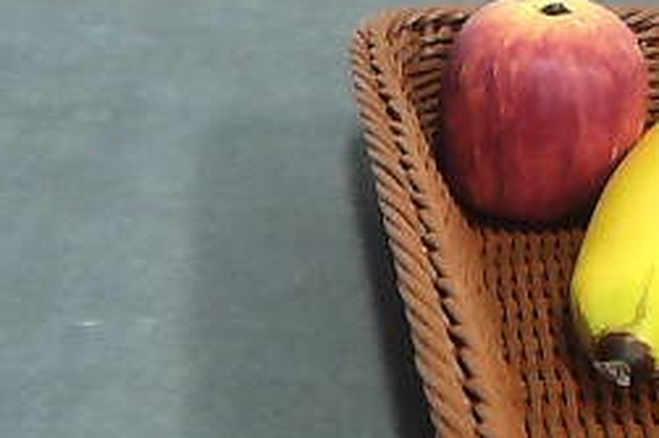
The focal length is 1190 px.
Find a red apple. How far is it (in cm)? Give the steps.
Position in the image: (542, 87)
Endpoints: (441, 103), (643, 113)
Span in pixels = sqrt((643 - 441)^2 + (113 - 103)^2) = 202 px
Physical span: about 6.6 cm
Depth = focal length * physical span / span in pixels = 1190 * 6.6 / 202 = 38.9 cm
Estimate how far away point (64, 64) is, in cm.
54.3
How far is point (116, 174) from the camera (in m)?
0.453
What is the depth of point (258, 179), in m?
0.456
